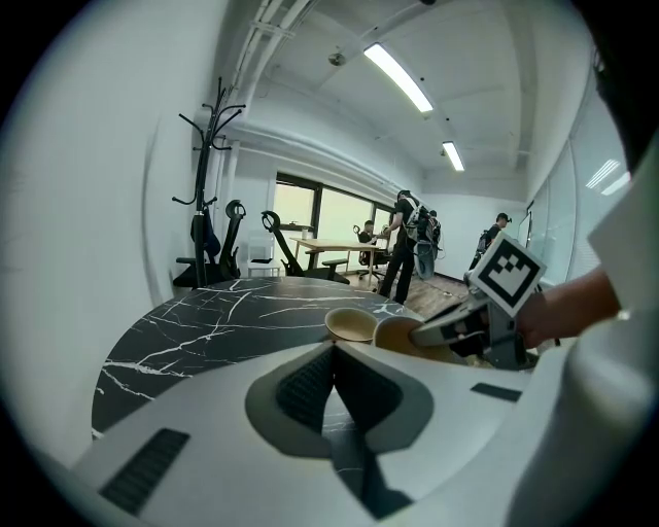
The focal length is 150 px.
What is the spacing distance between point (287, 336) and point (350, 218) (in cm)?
340.0

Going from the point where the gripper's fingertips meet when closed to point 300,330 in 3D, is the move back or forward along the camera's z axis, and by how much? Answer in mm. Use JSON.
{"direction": "forward", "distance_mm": 231}

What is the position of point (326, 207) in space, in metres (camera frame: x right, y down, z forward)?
(-0.036, -1.140, 3.016)

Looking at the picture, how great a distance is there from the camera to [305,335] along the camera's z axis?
12.94 inches

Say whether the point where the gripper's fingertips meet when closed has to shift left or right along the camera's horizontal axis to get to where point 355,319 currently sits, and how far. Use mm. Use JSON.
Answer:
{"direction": "right", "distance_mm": 56}

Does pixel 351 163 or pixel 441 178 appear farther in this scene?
pixel 441 178

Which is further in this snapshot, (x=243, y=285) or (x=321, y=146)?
(x=321, y=146)

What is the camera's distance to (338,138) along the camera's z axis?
7.596 feet

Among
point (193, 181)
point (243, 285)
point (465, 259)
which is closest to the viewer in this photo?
point (243, 285)

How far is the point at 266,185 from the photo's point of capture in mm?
2037

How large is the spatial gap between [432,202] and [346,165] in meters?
3.407

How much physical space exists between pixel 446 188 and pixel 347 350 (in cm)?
543.6

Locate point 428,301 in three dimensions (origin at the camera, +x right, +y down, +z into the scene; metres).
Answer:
(1.713, 0.639, 2.349)

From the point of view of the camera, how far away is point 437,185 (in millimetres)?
3849

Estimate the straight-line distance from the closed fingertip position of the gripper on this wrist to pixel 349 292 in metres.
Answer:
0.500

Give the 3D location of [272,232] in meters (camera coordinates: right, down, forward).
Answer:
(-0.473, -0.267, 1.245)

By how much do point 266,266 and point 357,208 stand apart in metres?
2.557

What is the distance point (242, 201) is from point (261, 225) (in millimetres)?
438

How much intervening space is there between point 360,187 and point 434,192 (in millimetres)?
2665

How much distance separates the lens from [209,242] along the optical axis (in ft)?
2.468

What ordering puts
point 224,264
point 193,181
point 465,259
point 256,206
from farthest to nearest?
point 465,259 → point 256,206 → point 193,181 → point 224,264

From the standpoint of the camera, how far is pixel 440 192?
3801mm

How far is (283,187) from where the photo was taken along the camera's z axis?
8.008 feet

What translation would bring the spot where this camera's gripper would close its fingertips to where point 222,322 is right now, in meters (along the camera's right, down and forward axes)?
(-0.259, 0.087, 0.204)

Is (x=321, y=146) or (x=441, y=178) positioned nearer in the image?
(x=321, y=146)

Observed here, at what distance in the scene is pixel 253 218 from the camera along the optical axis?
6.737 ft

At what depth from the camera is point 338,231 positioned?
3311 mm
